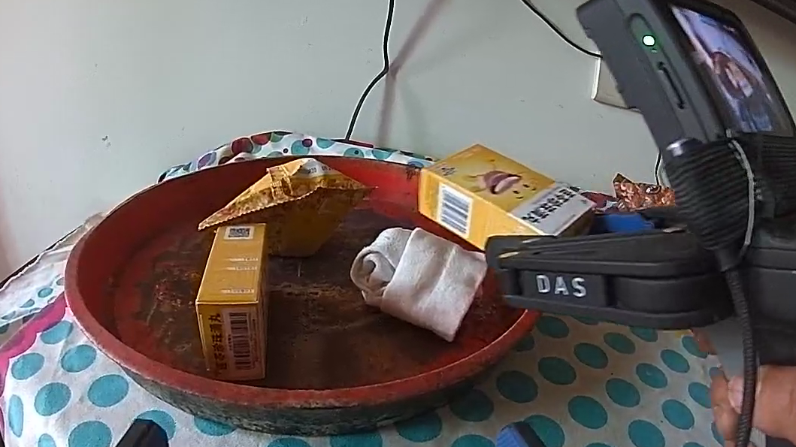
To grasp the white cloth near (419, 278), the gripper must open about 8 cm.
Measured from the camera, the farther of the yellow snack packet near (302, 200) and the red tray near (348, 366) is the yellow snack packet.
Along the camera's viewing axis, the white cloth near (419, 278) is 27 cm out.
